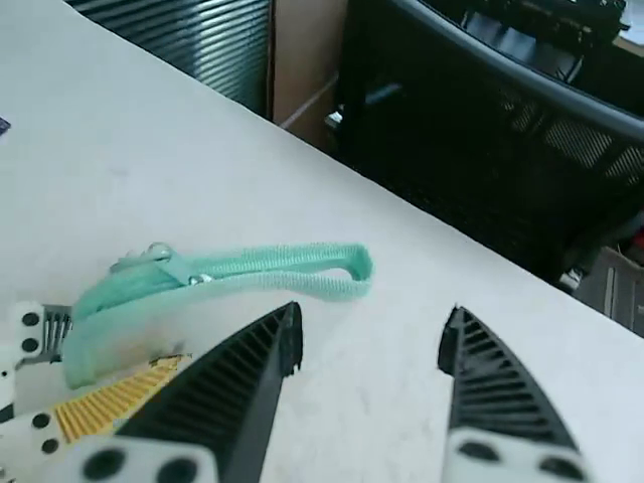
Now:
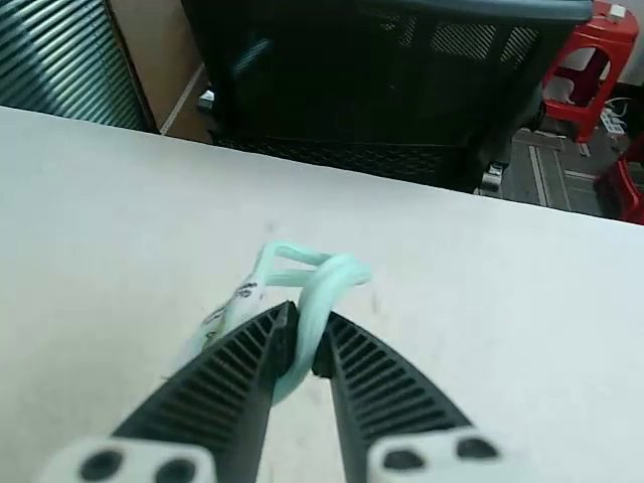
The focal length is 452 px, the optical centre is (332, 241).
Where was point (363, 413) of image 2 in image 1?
on the gripper
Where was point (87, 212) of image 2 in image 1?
[216, 176]
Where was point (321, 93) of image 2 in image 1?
[440, 145]
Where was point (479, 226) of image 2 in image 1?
[549, 316]
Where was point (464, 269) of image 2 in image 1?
[523, 348]
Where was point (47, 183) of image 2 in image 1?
[192, 140]
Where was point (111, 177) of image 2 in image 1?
[243, 154]
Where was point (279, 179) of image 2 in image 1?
[381, 207]
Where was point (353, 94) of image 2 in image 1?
[469, 156]
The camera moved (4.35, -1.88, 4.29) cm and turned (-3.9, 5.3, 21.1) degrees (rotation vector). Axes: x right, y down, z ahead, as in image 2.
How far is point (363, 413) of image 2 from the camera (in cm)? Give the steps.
Match in image 1: it moves with the camera, so can't triangulate
Depth ≈ 9.2 cm
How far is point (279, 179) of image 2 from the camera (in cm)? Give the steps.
Match in image 1: (381, 207)
Lens distortion: small
Without the rotation = (381, 207) rotated by (3.9, -5.3, -21.1) degrees = (319, 169)
Shift in x = 319 − 279 = 40 px
Pixels from centre = 319 − 332 = -13 px
Depth = (focal length × move right − pixels from centre × move ahead) ÷ shift = (452 × 4.35 − (-13) × 4.29) ÷ 40 = (1966.2 − (-55.77)) ÷ 40 = 2021.97 ÷ 40 = 50.5 cm
